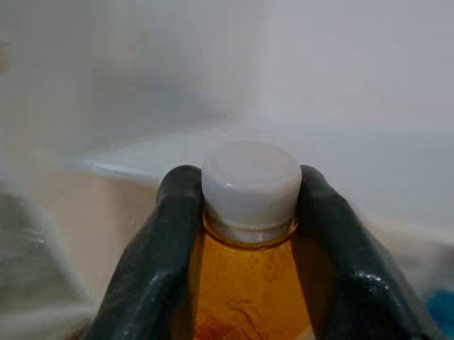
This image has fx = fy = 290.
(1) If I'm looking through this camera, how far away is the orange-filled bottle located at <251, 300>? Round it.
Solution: 9 centimetres
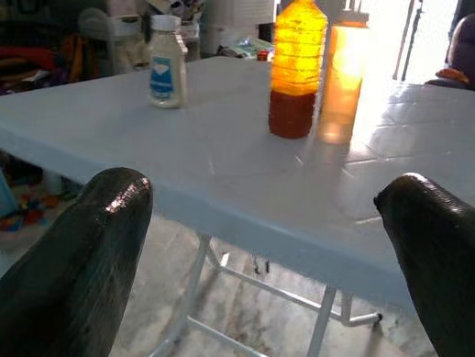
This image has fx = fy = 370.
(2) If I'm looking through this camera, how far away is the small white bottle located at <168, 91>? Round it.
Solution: 59 centimetres
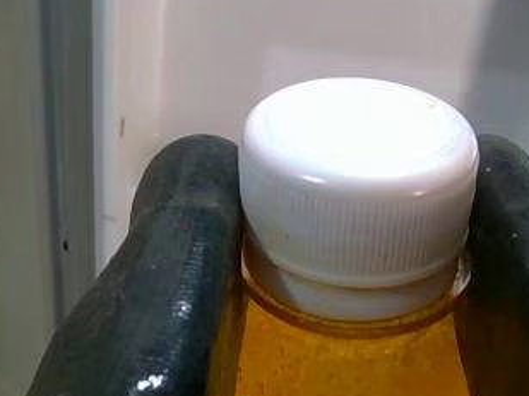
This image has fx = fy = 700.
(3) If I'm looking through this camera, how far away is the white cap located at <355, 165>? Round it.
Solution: 7 centimetres
